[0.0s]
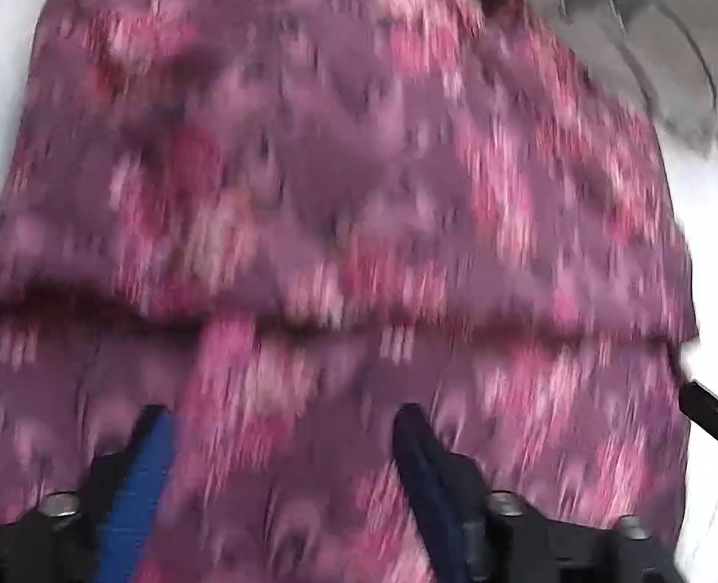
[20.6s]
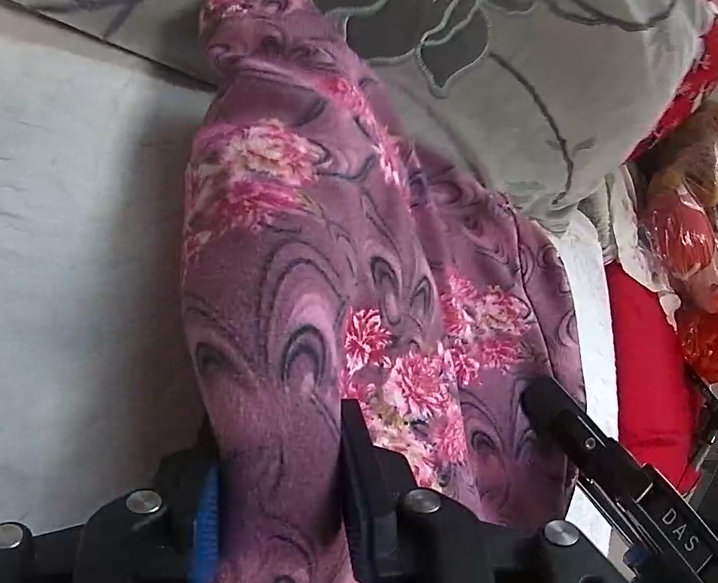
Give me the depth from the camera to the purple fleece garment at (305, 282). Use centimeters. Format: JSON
{"value_cm": 12.0}
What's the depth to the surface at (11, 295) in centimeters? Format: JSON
{"value_cm": 12.7}
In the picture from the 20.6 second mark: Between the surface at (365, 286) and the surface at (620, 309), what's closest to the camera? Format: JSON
{"value": "surface at (365, 286)"}
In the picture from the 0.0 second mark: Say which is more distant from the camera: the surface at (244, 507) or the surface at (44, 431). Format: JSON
{"value": "surface at (244, 507)"}
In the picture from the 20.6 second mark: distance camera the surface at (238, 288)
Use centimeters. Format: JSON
{"value_cm": 11.2}
